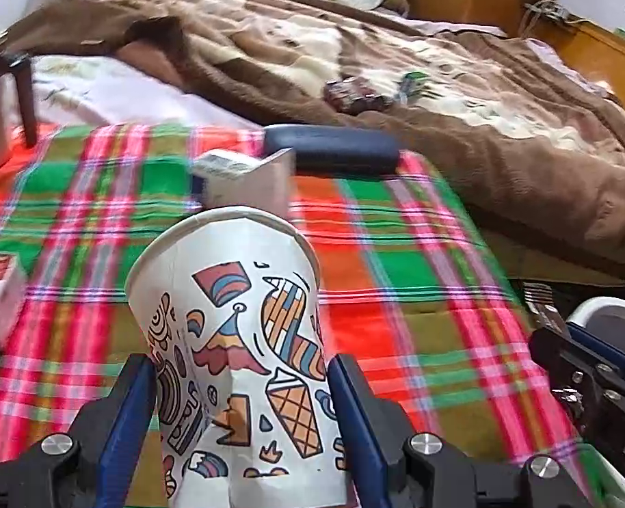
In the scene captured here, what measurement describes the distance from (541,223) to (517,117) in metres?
0.410

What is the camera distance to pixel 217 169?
0.286 metres

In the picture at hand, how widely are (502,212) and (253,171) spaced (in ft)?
1.819

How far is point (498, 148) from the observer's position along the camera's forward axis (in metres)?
0.677

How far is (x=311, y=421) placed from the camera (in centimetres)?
8.6

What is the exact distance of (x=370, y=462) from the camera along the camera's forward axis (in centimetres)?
7.6

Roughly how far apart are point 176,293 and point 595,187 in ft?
2.996

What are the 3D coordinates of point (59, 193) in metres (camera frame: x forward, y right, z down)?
(0.300, -0.206, -0.051)

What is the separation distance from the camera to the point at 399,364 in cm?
24.9

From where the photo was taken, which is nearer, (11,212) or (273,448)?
(273,448)

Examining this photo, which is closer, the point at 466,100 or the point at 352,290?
the point at 352,290

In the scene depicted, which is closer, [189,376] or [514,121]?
[189,376]

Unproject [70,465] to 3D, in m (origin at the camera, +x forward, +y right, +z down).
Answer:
(0.063, -0.044, 0.041)

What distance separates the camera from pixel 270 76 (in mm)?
711

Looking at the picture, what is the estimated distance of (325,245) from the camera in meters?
0.318

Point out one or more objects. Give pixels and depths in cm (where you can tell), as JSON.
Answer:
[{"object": "brown blanket", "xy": [454, 95], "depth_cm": 95.4}, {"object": "white milk carton", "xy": [241, 178], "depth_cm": 26.8}, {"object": "dark glasses case", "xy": [331, 147]}, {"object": "white paper cup", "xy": [241, 362], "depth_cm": 8.8}, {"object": "plaid tablecloth", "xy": [85, 199], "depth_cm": 30.2}]

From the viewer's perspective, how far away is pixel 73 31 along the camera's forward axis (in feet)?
2.201

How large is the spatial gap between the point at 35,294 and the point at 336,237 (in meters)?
0.223
